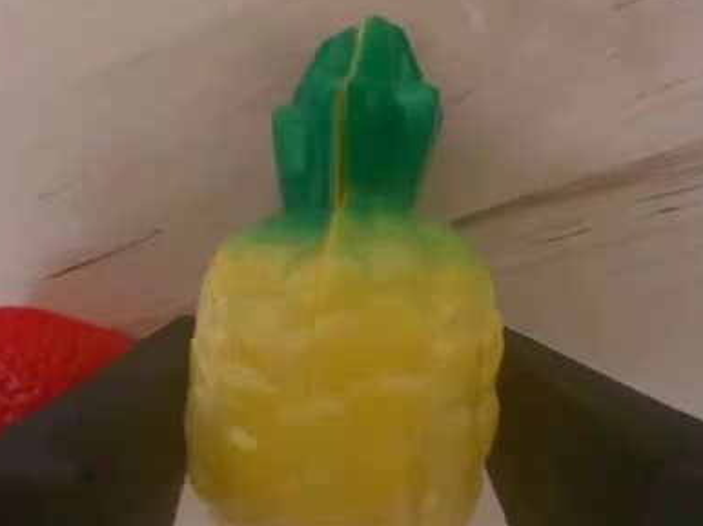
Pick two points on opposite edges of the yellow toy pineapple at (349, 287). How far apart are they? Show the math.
Physical span ≈ 3.9 cm
Edge pixels: (206, 277), (491, 298)
Span in pixels = sqrt((491 - 206)^2 + (298 - 277)^2) = 286 px
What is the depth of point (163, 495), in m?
0.080
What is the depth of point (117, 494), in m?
0.064
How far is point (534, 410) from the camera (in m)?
0.079
